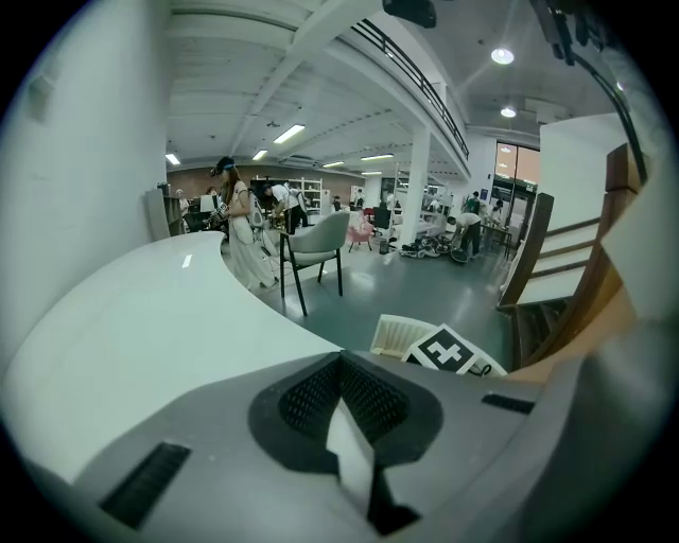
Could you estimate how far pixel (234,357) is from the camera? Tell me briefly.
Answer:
The distance between the lens and pixel (234,357) is 0.111 metres.
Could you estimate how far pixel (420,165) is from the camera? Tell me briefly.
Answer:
The distance between the lens and pixel (420,165) is 2.407 metres.
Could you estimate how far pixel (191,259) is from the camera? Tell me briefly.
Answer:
The distance between the lens and pixel (191,259) is 0.287 metres.
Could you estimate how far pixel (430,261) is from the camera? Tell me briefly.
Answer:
The distance between the lens and pixel (430,261) is 2.700 metres.
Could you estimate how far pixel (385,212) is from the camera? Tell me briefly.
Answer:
The distance between the lens and pixel (385,212) is 4.276 metres.
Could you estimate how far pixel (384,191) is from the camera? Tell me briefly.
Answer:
The distance between the lens and pixel (384,191) is 4.862 metres.
